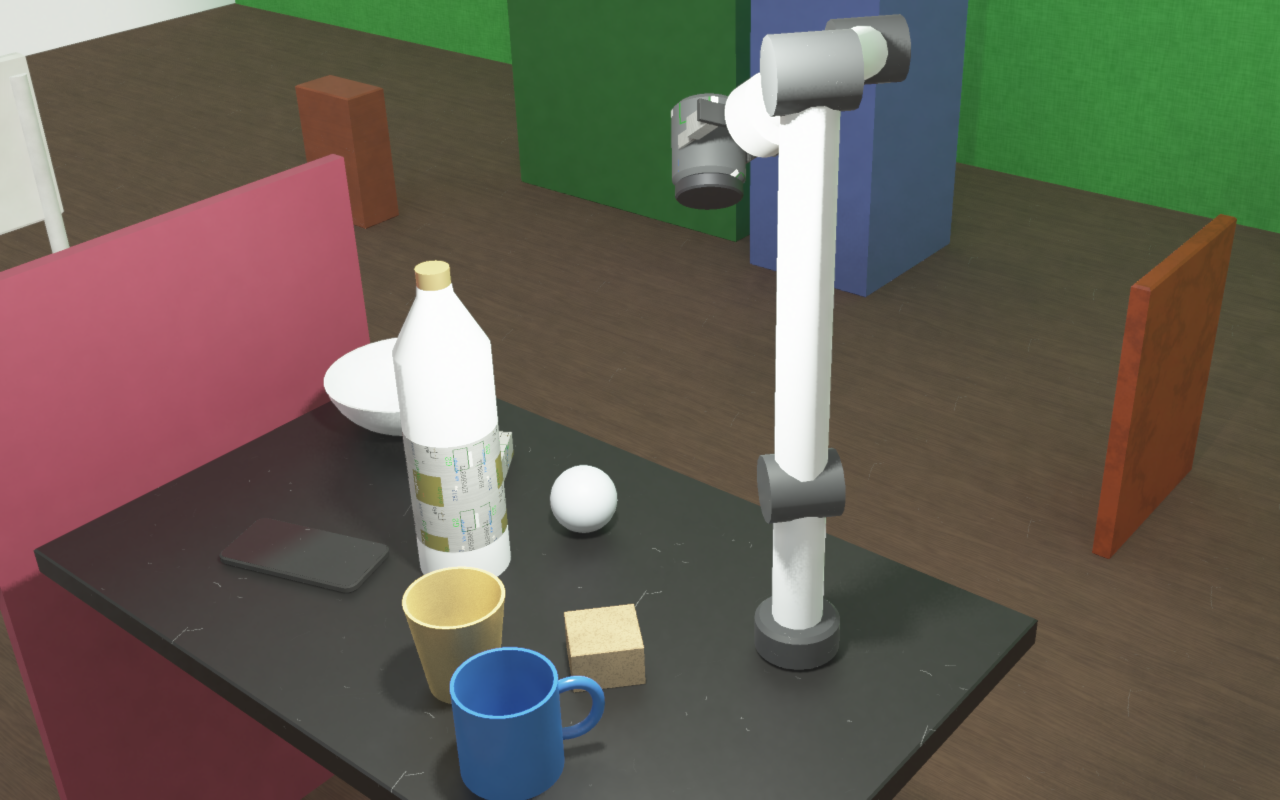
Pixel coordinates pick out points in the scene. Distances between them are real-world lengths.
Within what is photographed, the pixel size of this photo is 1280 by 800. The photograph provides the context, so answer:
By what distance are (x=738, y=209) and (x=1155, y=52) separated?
44.18 inches

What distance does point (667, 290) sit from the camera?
3393 mm

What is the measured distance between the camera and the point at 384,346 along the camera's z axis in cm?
168.5

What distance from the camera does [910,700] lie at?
1192 millimetres

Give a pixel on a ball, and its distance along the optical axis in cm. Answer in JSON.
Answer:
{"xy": [583, 499], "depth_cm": 138.3}

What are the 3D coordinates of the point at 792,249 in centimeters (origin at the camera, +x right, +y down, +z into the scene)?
(11.3, -11.1, 105.4)

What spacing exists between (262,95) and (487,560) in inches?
154.31

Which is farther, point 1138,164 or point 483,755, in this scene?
point 1138,164

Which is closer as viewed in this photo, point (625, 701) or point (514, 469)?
point (625, 701)

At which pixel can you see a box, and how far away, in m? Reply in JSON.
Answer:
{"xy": [605, 646], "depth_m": 1.204}

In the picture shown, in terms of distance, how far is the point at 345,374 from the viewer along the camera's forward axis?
1.649 m

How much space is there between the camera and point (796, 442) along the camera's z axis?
1.133 m

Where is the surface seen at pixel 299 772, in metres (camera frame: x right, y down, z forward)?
(-0.468, 0.512, 1.956)

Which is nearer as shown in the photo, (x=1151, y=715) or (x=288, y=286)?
(x=288, y=286)

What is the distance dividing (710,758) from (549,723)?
14.0 centimetres

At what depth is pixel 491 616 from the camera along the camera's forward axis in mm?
1166

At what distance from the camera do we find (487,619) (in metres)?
1.163

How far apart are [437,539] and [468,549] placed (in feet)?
0.099

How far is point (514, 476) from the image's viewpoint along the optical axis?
1.521 metres
